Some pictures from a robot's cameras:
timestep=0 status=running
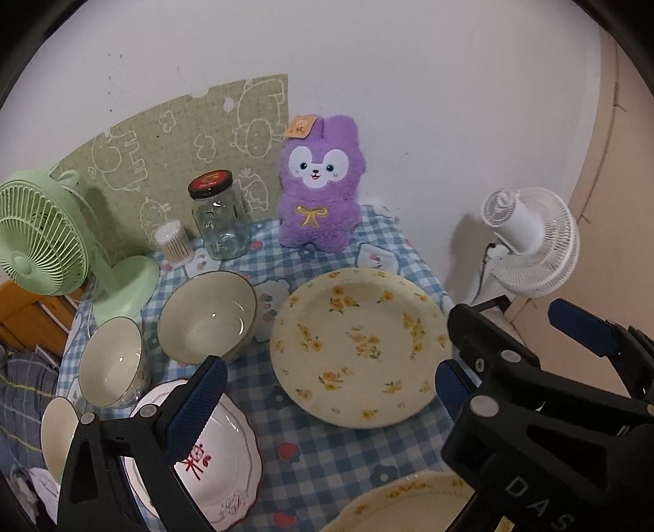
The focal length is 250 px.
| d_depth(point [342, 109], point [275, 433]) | 12.4 cm |
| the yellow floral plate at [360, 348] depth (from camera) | 29.4 cm |
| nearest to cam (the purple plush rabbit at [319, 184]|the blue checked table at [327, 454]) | The blue checked table |
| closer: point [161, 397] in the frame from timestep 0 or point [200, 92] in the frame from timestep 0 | Point [161, 397] in the frame from timestep 0 |
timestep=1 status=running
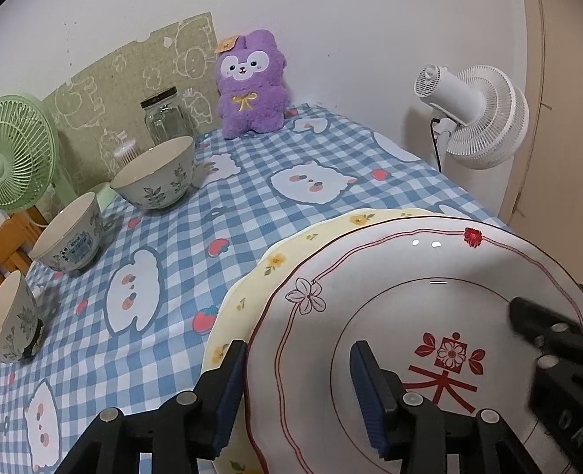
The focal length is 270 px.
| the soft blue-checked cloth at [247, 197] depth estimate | 30.8 cm |
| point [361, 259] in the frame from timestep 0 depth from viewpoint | 39.1 cm |
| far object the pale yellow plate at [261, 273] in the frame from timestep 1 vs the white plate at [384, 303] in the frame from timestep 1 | The pale yellow plate |
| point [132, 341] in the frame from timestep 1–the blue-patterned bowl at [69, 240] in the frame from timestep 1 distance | 16.0 cm |
